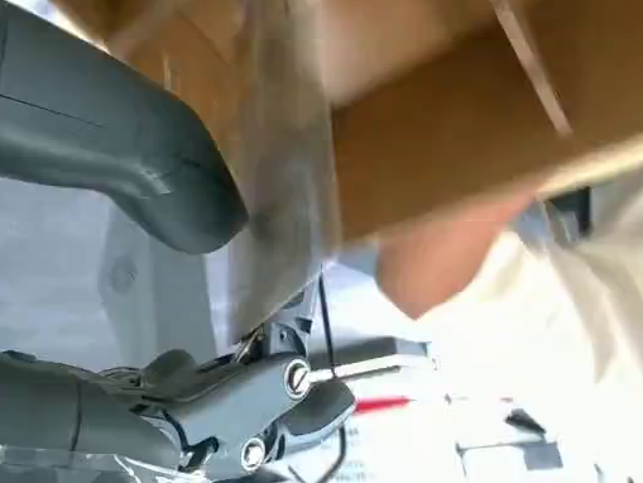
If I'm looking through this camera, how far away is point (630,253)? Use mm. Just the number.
606
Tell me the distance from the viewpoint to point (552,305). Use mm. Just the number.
575
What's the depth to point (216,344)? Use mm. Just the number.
1323
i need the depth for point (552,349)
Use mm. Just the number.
574
